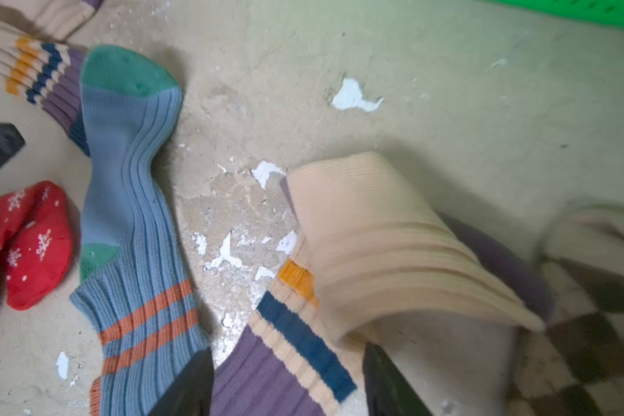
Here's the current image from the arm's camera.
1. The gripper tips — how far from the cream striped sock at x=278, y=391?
About 8.0cm.
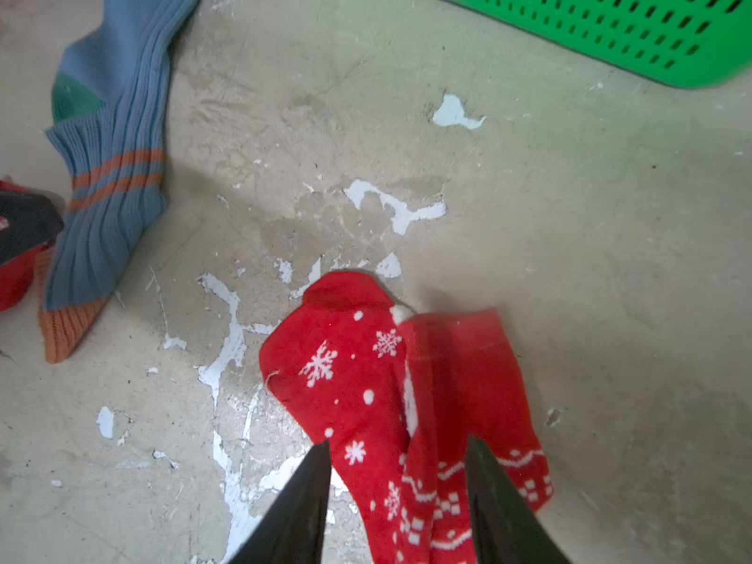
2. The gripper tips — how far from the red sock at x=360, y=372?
About 7.6cm.
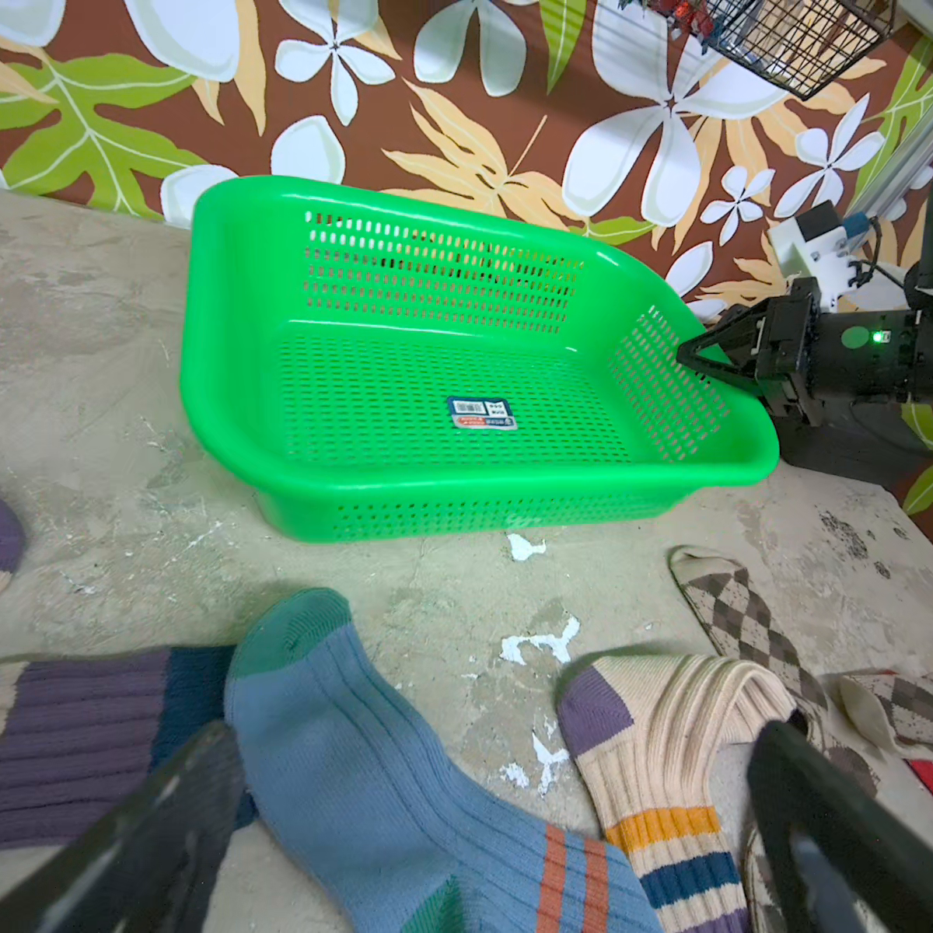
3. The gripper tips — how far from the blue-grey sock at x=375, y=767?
About 16.8cm.
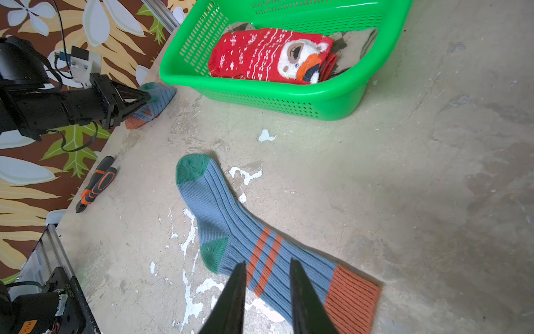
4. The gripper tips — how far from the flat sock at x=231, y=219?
About 17.6cm.
